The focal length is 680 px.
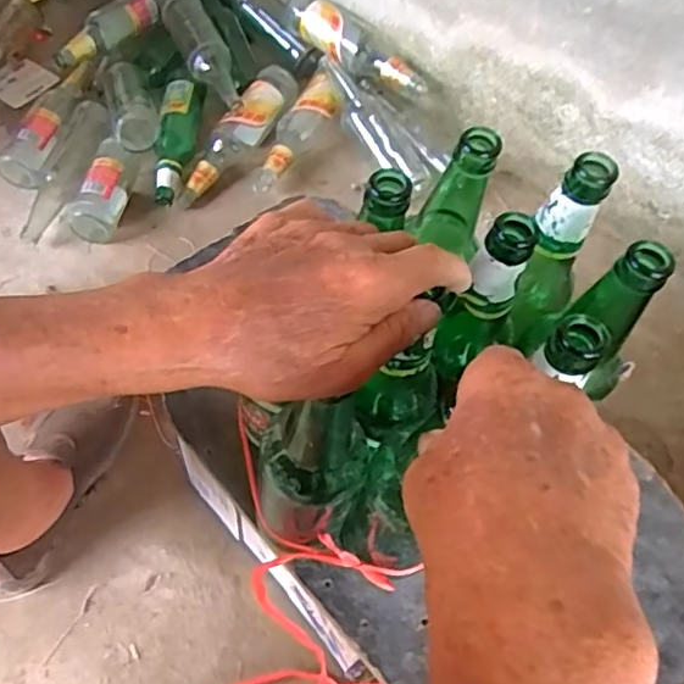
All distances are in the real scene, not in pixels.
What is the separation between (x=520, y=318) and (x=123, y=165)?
723mm

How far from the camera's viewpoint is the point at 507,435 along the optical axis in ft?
0.812

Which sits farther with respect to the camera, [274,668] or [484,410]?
[274,668]

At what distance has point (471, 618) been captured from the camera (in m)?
0.199

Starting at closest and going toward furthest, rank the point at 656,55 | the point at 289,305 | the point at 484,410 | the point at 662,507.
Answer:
1. the point at 484,410
2. the point at 289,305
3. the point at 662,507
4. the point at 656,55

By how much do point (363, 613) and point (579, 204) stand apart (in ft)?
1.093

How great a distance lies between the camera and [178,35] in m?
1.152

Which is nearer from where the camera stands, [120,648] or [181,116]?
[120,648]

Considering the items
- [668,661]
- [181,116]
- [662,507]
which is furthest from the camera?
[181,116]

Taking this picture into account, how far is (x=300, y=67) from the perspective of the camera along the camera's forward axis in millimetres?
1167

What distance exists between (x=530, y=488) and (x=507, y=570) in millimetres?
32

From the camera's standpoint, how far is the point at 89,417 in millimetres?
789

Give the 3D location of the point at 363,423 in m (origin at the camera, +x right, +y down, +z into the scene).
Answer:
(0.013, 0.052, 0.443)

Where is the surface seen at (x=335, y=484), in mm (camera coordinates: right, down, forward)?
(-5, 83, 404)

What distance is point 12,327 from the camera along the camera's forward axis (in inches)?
10.25

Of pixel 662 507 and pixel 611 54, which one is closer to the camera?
pixel 662 507

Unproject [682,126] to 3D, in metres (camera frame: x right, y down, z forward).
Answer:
(0.414, -0.267, 0.891)

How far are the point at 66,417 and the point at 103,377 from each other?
0.572 metres

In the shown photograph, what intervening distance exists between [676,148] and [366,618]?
72.0 cm

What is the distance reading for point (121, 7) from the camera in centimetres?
107.2

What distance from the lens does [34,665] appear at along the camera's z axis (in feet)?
2.269

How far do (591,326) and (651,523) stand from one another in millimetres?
316

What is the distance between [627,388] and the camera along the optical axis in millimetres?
937
